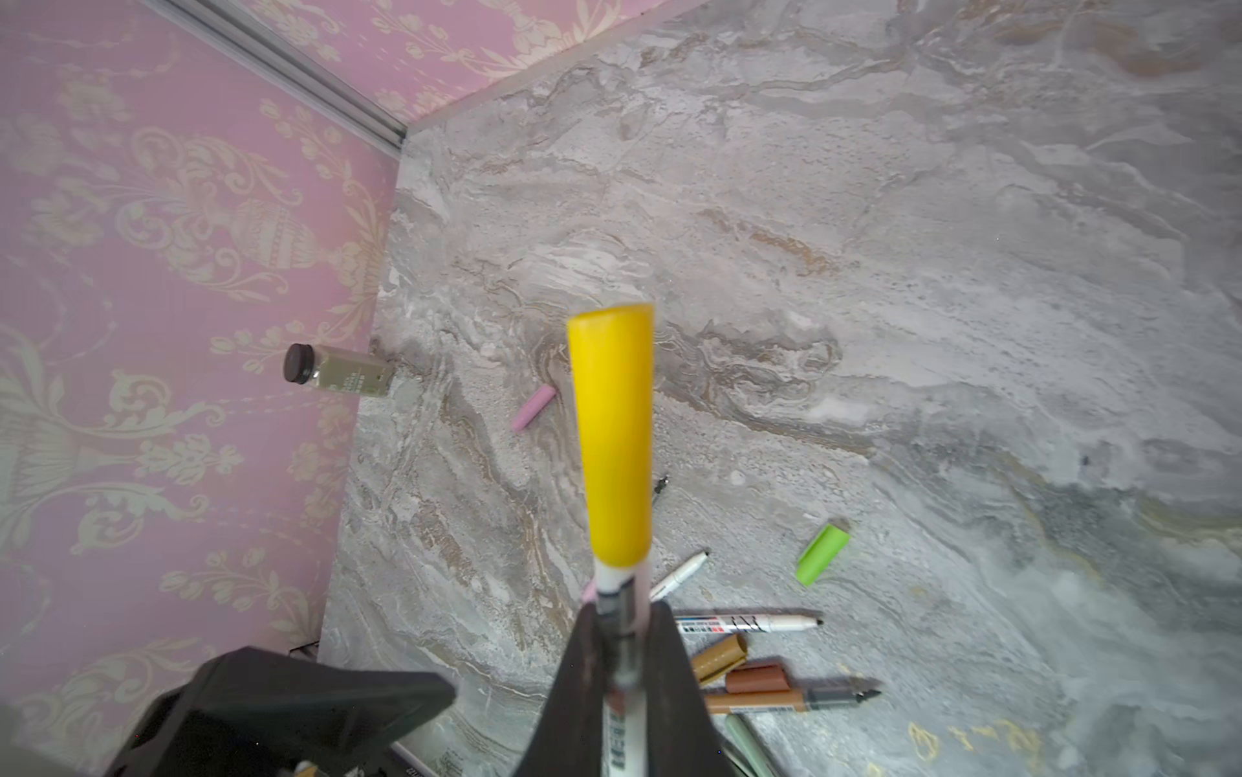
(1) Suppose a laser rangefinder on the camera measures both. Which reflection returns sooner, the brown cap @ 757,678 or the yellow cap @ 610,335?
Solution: the yellow cap
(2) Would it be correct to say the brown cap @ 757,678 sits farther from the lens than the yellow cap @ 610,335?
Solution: yes
